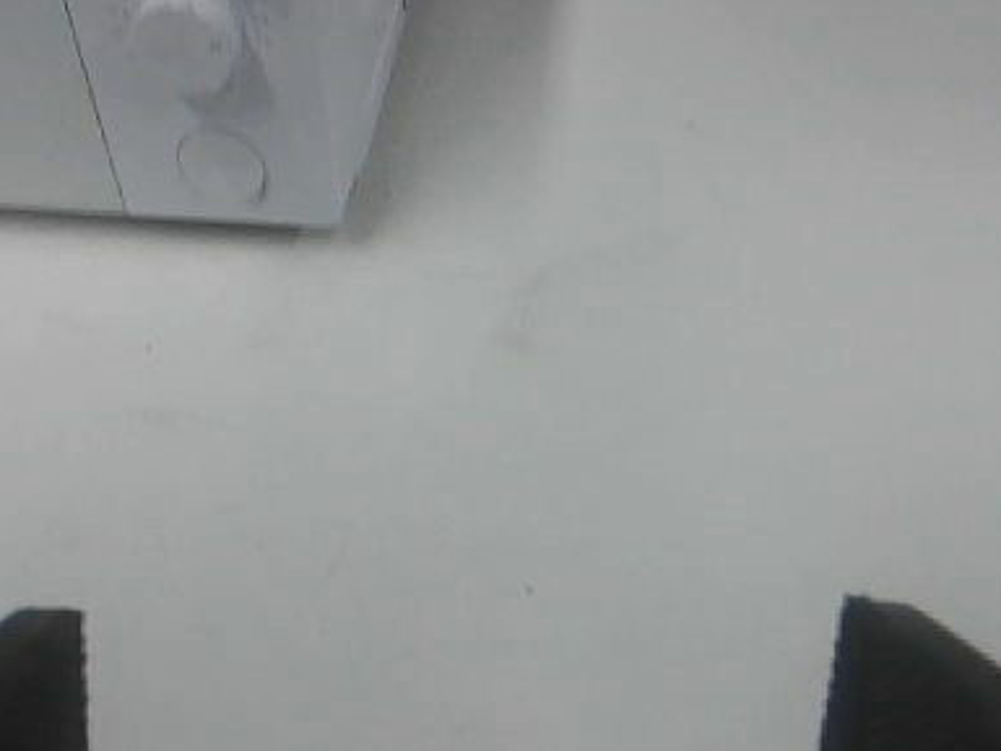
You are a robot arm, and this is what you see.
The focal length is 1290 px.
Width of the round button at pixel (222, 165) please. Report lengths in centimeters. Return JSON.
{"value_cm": 3.4}
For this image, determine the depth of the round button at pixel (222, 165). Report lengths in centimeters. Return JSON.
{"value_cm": 51.5}
